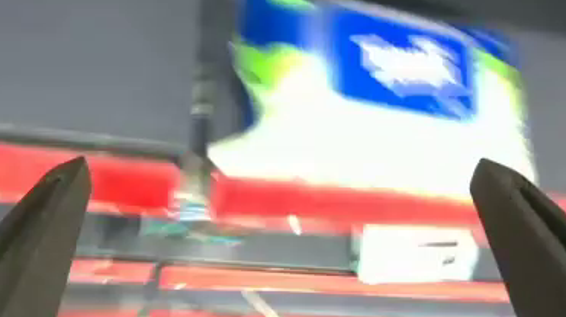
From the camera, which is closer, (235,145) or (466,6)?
(235,145)

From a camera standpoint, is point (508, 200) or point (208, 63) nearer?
point (508, 200)

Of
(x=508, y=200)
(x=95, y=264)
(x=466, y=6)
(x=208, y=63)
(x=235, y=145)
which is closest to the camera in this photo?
(x=508, y=200)

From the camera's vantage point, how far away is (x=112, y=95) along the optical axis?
0.300m

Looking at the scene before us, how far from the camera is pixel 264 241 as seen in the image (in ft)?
2.444

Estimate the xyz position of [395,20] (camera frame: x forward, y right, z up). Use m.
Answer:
(0.307, 0.065, 0.081)

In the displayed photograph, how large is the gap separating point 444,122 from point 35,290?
0.833 feet

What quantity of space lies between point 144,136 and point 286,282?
50.7cm

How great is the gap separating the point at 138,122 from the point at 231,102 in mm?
60

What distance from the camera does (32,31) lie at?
0.971 ft

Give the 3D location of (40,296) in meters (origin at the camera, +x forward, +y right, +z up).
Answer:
(0.090, -0.046, -0.026)

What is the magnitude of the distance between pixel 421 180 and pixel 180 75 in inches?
6.32

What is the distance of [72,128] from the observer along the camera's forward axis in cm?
28.7

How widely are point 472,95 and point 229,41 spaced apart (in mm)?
155

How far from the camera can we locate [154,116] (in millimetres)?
304

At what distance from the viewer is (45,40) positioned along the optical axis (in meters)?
0.297

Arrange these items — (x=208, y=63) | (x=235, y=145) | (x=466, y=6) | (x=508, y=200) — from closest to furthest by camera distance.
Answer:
(x=508, y=200)
(x=235, y=145)
(x=208, y=63)
(x=466, y=6)

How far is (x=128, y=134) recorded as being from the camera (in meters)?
0.296

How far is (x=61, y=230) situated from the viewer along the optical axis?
0.337 ft

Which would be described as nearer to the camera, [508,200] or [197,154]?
[508,200]

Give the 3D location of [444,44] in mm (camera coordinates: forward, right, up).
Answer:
(317, 97, 68)

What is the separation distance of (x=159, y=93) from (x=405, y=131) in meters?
0.149

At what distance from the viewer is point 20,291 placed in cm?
8.1
